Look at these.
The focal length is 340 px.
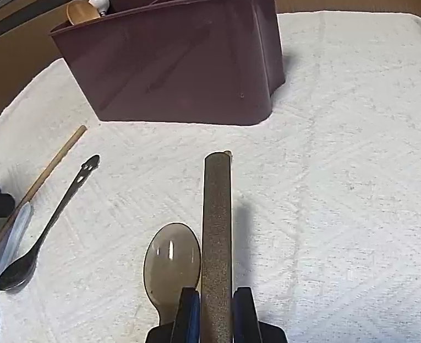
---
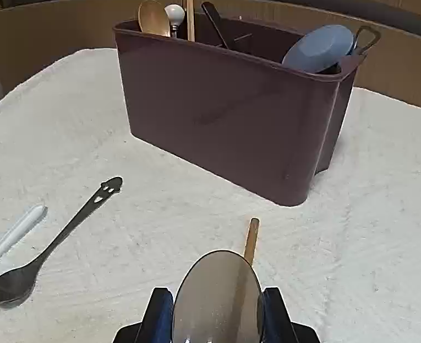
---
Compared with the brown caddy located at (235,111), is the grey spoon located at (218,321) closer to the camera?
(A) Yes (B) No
(A) Yes
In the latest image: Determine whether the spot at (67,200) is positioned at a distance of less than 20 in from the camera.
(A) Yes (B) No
(A) Yes
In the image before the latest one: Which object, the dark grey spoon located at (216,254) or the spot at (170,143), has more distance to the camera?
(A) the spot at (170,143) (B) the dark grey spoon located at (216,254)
(A) the spot at (170,143)
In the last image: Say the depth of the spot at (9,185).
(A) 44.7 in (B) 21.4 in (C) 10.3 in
(C) 10.3 in
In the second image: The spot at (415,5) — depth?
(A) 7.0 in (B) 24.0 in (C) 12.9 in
(C) 12.9 in
